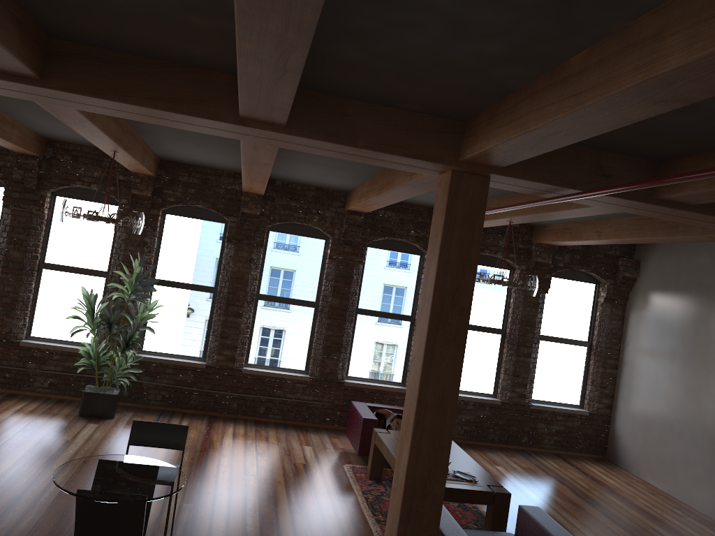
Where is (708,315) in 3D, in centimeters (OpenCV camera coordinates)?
(456, 99, 803)

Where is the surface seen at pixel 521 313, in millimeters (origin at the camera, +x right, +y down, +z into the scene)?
(2500, 1135, 9445)

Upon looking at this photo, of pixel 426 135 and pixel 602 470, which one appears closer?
pixel 426 135

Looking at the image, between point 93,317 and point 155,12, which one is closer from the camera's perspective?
point 155,12

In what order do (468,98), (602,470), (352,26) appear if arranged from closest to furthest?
1. (352,26)
2. (468,98)
3. (602,470)

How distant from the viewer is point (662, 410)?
8583mm

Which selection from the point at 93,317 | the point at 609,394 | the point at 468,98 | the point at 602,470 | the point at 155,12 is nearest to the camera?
the point at 155,12

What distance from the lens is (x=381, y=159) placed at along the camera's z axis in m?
4.31

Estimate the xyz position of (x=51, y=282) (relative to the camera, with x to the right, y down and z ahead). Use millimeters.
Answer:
(-4168, 584, 8421)

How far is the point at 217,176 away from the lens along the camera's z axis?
8.64 m

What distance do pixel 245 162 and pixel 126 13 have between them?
104 inches

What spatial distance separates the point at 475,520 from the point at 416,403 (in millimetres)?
2687

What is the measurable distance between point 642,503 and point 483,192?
5.55m

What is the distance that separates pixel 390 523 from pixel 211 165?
548 centimetres

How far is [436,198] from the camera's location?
178 inches

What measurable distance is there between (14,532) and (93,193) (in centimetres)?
498

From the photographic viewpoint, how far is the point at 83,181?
833 cm

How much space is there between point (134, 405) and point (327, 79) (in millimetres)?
6356

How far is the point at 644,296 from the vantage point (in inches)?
369

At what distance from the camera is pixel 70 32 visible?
356 cm

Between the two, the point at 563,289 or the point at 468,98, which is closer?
the point at 468,98

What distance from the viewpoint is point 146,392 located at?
8.44 meters

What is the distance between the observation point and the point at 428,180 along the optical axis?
514 cm
